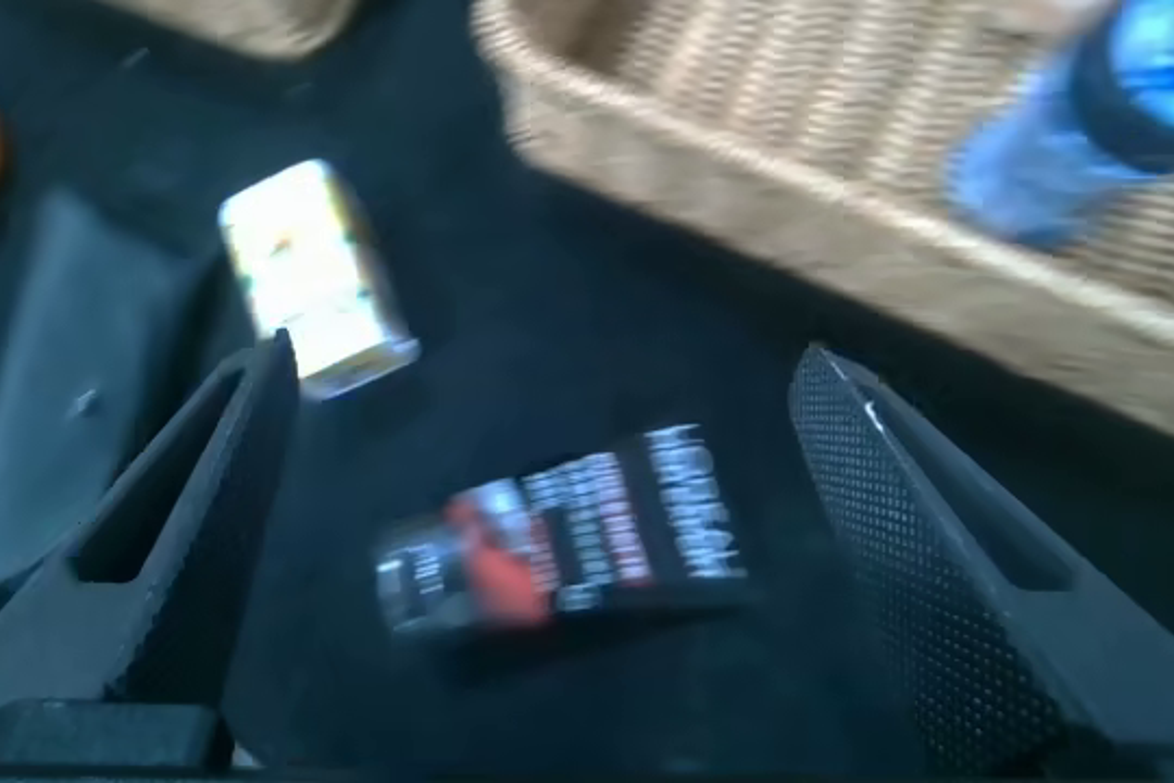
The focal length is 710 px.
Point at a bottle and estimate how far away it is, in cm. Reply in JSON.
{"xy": [1088, 140], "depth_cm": 18.3}
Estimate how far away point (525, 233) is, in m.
0.287
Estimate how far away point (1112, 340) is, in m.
0.198
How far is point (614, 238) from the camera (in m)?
0.280
